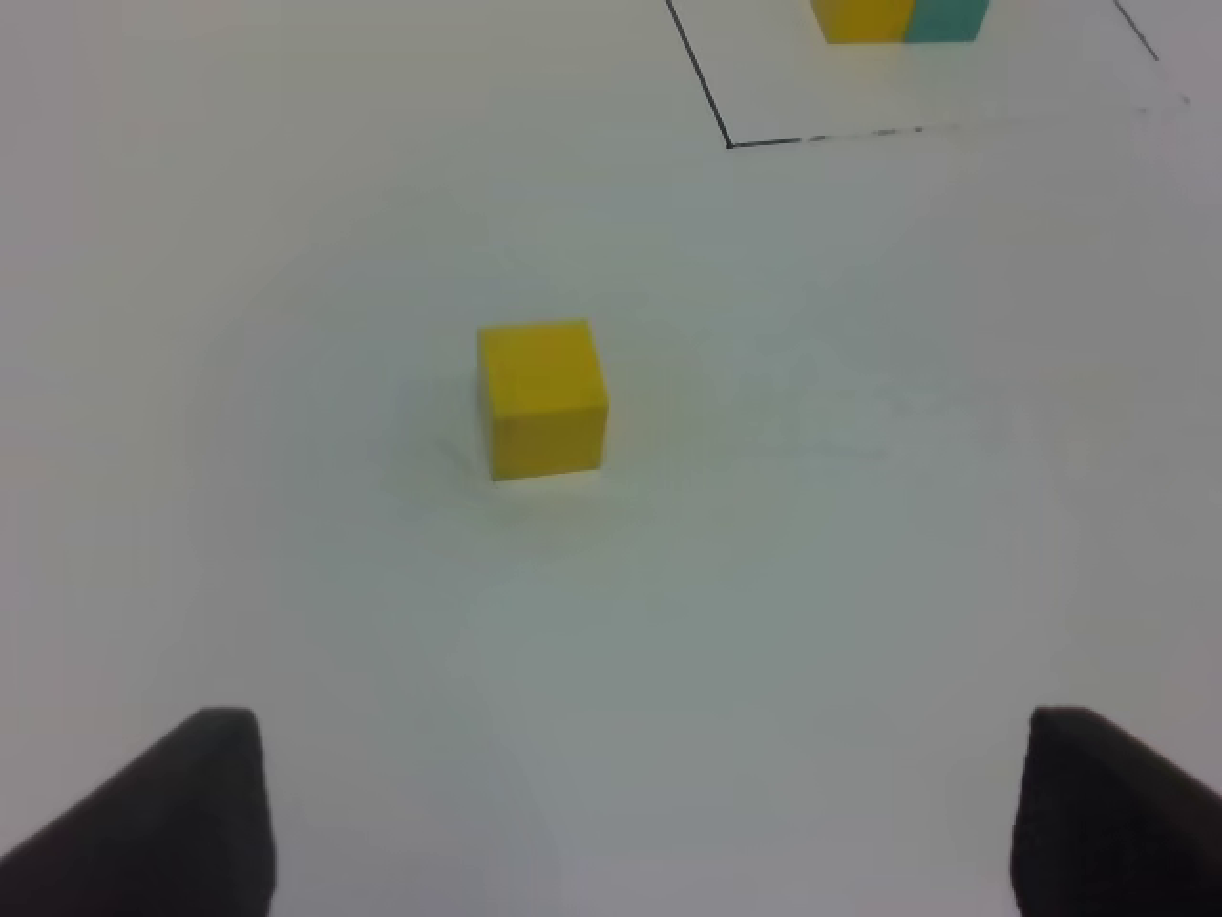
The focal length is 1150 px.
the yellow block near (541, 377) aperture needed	4 cm.
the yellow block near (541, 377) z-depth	38 cm.
